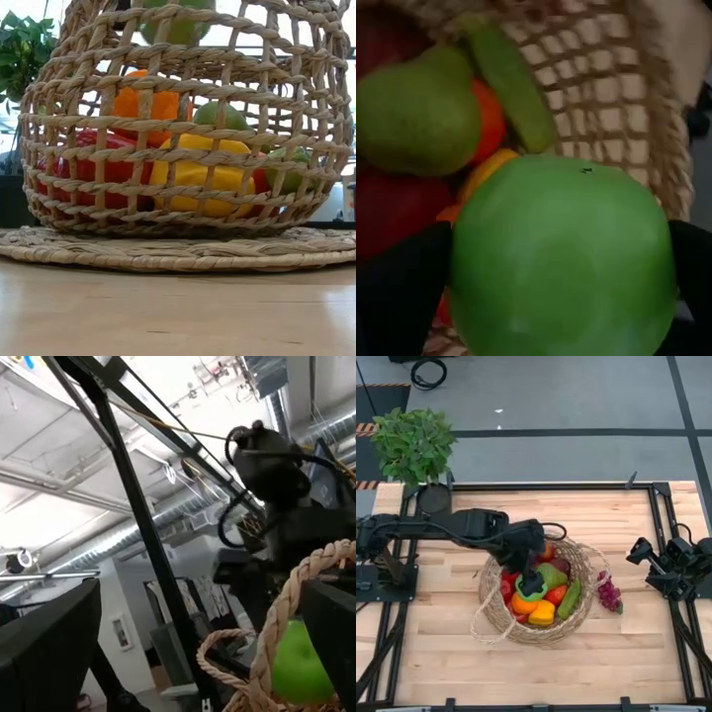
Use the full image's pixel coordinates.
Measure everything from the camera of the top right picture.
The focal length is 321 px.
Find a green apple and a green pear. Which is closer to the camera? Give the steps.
Green apple: pixel (560, 251), depth ≈ 8.2 cm
Green pear: pixel (412, 117), depth ≈ 18.7 cm
Depths: 8.2 < 18.7
Answer: green apple
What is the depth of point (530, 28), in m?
0.268
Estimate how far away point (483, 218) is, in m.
0.091
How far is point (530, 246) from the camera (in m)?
0.083
